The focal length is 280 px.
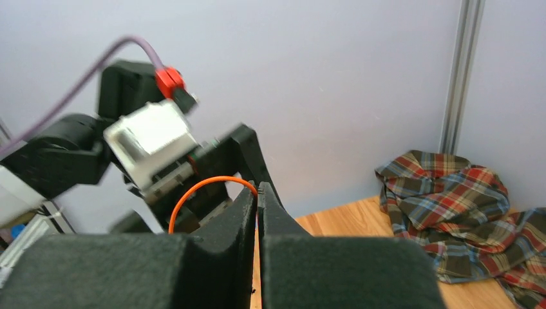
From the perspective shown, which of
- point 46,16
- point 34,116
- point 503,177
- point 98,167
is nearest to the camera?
point 98,167

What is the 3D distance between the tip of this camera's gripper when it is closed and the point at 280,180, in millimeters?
589

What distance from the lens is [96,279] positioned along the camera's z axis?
0.031 meters

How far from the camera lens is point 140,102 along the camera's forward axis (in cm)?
24.8

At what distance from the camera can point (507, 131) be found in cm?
61.1

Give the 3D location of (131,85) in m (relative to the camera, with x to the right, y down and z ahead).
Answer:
(-0.125, -0.061, 0.247)

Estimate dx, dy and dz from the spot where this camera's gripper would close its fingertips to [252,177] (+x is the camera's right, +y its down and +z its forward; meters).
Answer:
(-0.011, 0.003, 0.109)

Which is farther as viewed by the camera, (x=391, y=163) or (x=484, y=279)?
(x=391, y=163)

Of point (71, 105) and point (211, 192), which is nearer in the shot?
point (211, 192)

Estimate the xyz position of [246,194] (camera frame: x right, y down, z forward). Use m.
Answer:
(-0.011, 0.018, 0.124)

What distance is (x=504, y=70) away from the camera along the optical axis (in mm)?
585

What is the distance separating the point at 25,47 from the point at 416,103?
2.781 feet

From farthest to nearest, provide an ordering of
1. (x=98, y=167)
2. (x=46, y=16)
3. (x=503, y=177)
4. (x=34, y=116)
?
(x=503, y=177)
(x=34, y=116)
(x=46, y=16)
(x=98, y=167)

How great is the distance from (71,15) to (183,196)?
0.464 m

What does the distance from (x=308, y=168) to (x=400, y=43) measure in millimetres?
368

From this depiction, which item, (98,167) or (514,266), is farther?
(514,266)

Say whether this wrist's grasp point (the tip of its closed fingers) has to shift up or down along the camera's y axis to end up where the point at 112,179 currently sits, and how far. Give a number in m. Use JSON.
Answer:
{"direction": "down", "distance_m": 0.043}

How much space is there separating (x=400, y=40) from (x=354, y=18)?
0.420ft

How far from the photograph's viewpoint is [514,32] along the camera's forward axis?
0.550m

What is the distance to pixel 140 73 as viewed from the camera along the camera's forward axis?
9.56 inches

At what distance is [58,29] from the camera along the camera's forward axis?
49.0cm

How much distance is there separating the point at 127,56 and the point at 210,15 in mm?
179

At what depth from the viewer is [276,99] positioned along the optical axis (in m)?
0.633

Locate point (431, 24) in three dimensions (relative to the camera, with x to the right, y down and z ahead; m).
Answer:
(0.365, -0.291, 0.623)

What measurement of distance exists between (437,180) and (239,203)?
2.363 feet

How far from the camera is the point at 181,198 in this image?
239 millimetres

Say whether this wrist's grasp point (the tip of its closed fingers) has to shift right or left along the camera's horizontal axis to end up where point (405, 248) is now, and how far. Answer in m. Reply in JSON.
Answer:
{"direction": "right", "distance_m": 0.022}
